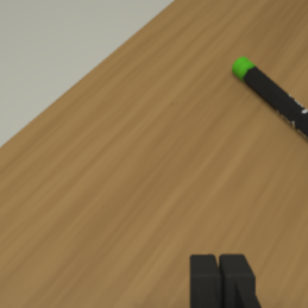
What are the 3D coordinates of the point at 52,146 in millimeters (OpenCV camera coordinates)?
(-47, -3, 196)

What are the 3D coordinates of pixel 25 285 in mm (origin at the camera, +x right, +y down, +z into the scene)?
(-48, 50, 153)

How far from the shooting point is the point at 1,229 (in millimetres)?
168

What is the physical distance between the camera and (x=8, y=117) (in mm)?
210

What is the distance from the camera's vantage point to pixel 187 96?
21.9 centimetres

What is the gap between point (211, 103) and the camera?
216mm

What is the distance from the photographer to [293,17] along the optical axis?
0.267 metres

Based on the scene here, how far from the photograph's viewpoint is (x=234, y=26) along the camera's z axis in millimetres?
259

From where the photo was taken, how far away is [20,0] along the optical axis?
0.900ft

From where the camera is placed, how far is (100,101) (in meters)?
0.216

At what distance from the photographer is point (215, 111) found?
21.3cm
